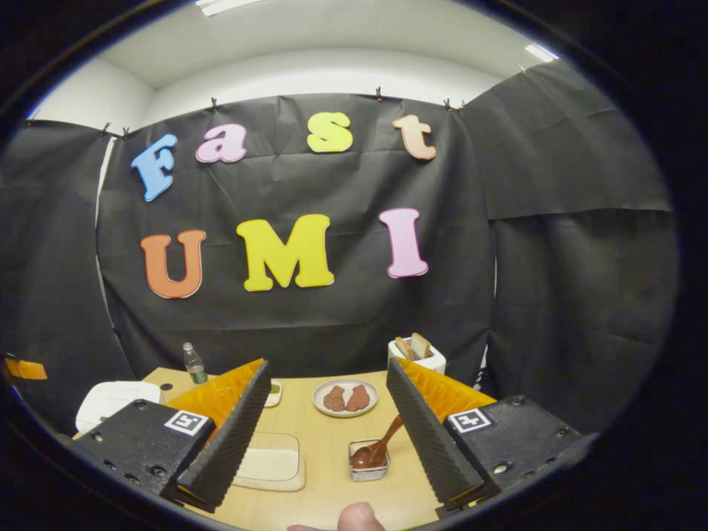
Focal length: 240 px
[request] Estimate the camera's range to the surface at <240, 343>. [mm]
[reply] 829 millimeters.
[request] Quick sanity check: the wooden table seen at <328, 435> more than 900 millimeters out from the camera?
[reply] No.
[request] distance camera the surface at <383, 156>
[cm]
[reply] 95.4 centimeters.
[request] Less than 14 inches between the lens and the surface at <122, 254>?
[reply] No.
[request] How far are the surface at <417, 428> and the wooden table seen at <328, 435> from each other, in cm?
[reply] 54.8 centimeters.
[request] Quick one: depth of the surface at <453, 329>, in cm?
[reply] 97.8 centimeters.
